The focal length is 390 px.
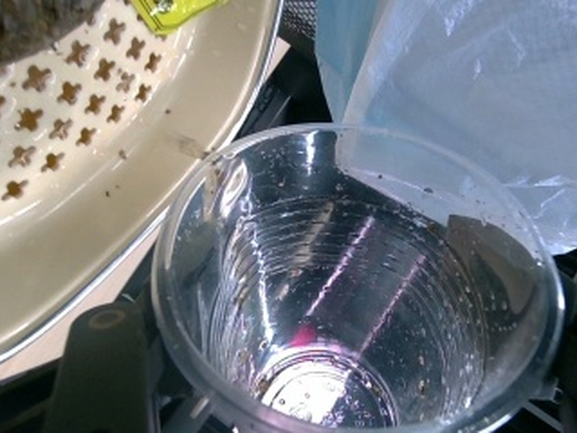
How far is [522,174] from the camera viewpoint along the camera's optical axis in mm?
125

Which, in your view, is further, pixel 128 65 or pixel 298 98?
pixel 298 98

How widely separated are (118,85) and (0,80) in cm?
3.8

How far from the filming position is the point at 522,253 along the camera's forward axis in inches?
3.43

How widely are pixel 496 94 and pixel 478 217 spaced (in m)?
0.04

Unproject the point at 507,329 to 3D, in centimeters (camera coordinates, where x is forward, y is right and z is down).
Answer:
(8.8, 5.1, 2.6)

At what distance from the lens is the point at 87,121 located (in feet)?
0.39

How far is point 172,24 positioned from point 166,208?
0.06 metres

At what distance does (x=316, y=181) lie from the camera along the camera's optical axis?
13.2 centimetres

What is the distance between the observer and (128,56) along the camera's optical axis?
11.9cm

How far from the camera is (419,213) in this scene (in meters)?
0.13

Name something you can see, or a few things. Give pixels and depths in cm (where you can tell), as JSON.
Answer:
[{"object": "cup", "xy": [347, 298]}, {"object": "strainer", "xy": [58, 190], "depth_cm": 12.5}, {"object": "yellow scrap", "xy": [170, 8]}]

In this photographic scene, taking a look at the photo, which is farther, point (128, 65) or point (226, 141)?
point (226, 141)

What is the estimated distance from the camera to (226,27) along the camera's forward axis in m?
0.13

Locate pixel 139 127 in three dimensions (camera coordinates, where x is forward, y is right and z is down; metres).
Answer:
(0.141, -0.053, -0.032)

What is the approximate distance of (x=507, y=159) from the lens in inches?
4.92

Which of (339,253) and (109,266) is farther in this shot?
(339,253)
